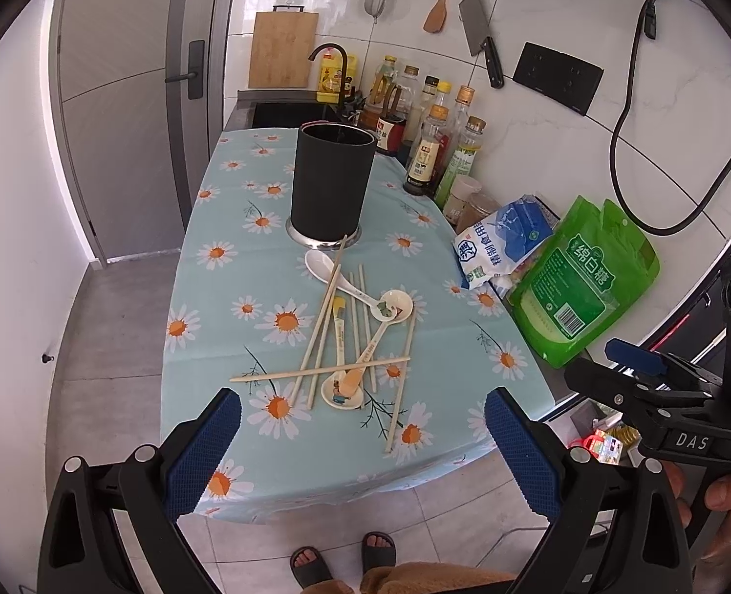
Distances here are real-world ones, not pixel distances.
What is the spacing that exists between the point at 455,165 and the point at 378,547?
3.797 feet

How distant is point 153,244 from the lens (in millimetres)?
1431

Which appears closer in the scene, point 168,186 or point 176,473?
point 176,473

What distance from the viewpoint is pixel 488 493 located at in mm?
1018

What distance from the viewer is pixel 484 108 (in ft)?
1.605

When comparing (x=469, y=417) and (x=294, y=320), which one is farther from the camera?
(x=294, y=320)

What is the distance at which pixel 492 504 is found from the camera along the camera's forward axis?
0.984 m

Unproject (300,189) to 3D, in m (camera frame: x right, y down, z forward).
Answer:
(-0.090, -0.148, 0.392)

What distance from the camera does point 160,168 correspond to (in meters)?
1.131

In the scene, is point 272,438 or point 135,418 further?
point 135,418

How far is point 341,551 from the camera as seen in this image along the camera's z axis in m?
0.789

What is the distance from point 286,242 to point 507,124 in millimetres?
447

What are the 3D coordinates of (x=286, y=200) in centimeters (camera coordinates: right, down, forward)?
(-14.3, -17.5, 51.4)

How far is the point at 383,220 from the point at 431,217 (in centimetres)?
10.5

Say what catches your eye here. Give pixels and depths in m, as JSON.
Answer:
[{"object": "green sugar bag", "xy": [585, 284], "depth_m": 0.320}, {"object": "tap", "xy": [344, 68], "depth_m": 0.925}, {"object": "black cylindrical utensil holder", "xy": [332, 181], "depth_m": 0.367}, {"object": "blue-white salt bag", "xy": [504, 240], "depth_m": 0.434}, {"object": "daisy-print tablecloth", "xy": [218, 294], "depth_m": 0.350}]

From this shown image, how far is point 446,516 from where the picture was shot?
933 mm

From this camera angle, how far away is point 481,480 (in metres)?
1.054

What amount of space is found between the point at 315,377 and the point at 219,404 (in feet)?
0.705
